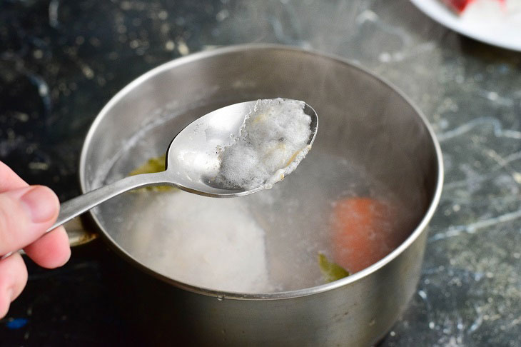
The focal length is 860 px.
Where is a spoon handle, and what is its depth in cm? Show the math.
Pixel: (105, 194)
Opposite edges: (47, 230), (165, 171)
Apparent size = √((165 − 47)² + (230 − 171)²) = 132 px
True size ≈ 5.5 cm
Depth = focal length × true size / apparent size = 860 × 5.5 / 132 = 35.8 cm
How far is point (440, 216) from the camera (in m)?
0.503
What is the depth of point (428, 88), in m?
0.589
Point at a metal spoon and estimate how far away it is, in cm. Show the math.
Pixel: (184, 161)
Opposite edges: (49, 229), (308, 105)
Apparent size = √((308 − 49)² + (229 − 105)²) = 287 px
True size ≈ 13.6 cm
Depth = focal length × true size / apparent size = 860 × 13.6 / 287 = 40.8 cm
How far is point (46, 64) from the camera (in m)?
0.601
